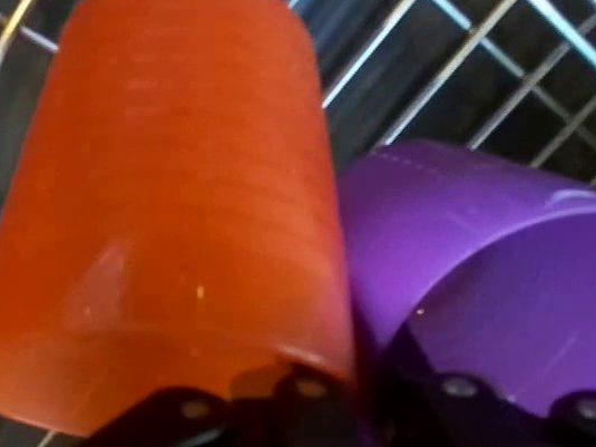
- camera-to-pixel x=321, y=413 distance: 11.9 cm
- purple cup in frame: Yes
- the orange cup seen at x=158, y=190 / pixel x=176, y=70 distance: 3.1 cm
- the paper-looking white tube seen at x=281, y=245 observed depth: Not visible
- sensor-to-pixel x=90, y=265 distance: 13.7 cm
